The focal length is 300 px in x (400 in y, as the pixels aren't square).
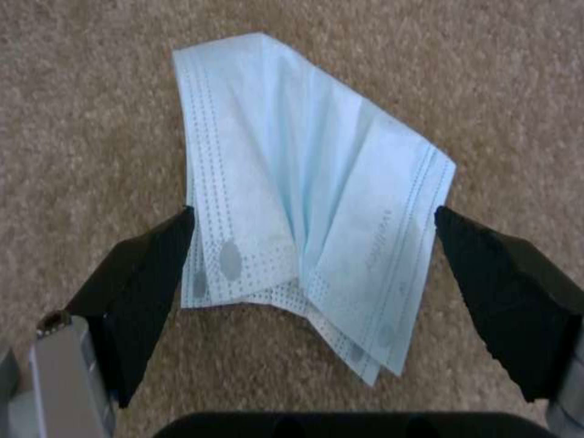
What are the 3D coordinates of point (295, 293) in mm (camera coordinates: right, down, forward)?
(1, 26, 132)

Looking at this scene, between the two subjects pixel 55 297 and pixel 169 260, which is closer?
pixel 169 260

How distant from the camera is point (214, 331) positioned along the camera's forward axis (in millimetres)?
133

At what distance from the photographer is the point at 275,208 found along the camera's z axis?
0.129 meters

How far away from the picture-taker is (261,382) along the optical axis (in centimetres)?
13.1

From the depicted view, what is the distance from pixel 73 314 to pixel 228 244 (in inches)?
2.46

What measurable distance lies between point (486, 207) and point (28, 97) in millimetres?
231

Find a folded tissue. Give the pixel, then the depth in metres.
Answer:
(304,206), 0.133 metres

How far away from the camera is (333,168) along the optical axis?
0.138m

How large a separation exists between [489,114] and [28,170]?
0.232 m

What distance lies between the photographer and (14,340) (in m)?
0.123

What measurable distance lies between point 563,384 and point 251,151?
0.376ft

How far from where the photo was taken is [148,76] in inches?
5.91

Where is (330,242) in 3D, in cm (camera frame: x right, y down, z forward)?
(1.6, 0.9, 13.5)

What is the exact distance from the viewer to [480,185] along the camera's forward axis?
0.488 ft

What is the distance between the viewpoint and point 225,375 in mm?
130

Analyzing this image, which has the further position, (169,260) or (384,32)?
(384,32)
